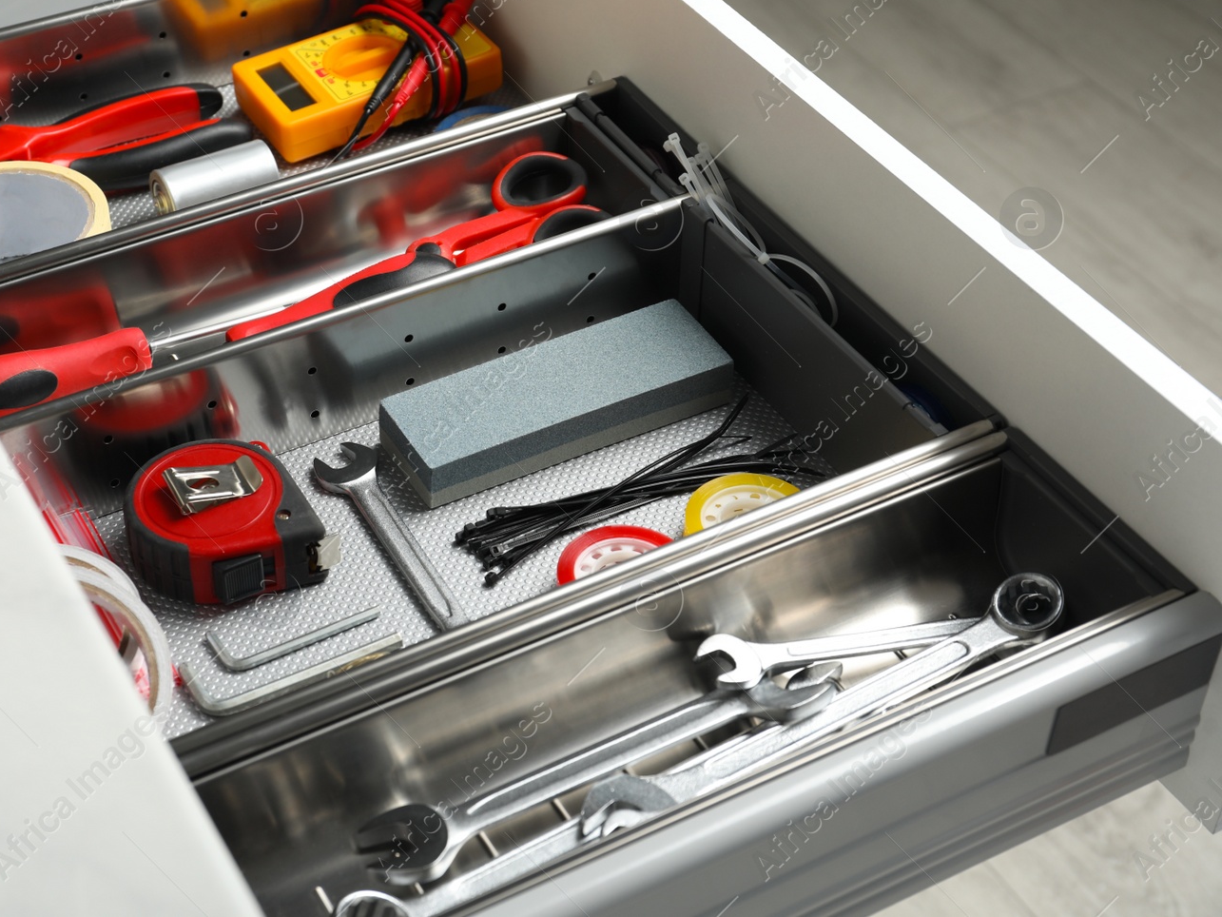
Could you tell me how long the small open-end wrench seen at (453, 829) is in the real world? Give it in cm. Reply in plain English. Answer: Around 20.2 centimeters, longest side.
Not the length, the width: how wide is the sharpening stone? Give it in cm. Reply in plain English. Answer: About 5.1 centimeters across.
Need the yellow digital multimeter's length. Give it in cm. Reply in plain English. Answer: Looks like 13.9 centimeters.
